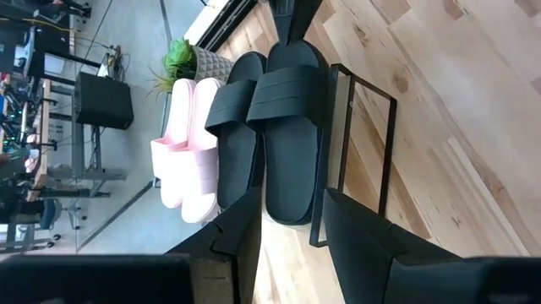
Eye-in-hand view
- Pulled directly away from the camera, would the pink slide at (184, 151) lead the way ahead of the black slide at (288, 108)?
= yes
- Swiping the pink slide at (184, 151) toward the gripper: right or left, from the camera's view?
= right
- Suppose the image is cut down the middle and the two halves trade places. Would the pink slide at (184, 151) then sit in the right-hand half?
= yes
